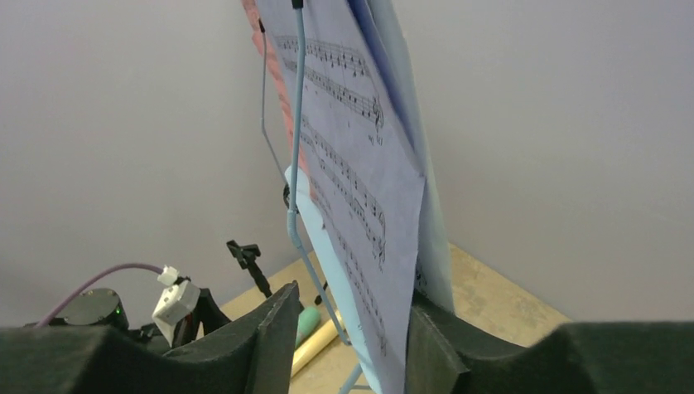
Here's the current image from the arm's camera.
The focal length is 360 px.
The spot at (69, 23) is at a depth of 62 centimetres.
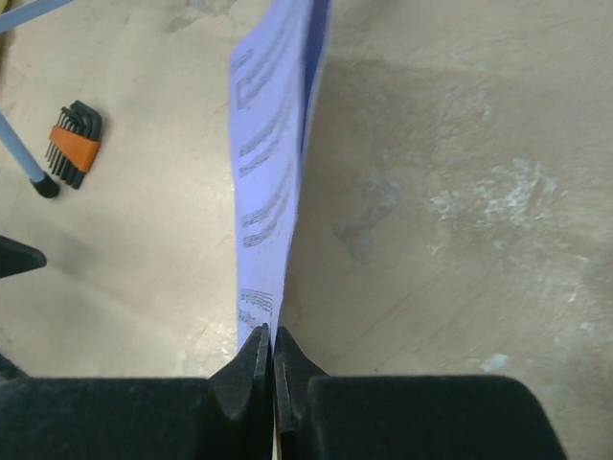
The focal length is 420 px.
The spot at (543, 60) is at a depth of 25 centimetres.
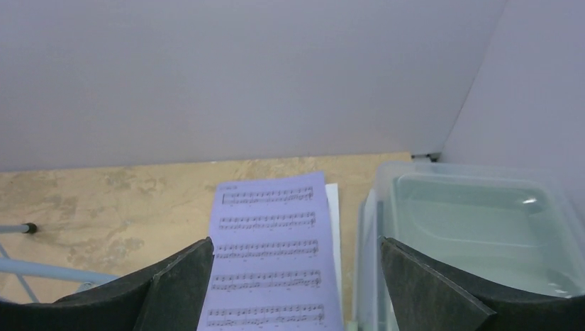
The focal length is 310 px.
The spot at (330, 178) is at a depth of 60 centimetres.
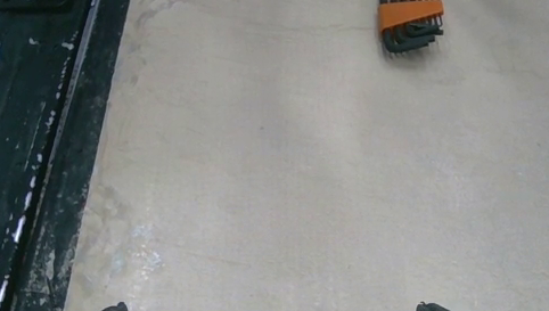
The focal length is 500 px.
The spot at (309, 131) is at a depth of 36 centimetres.
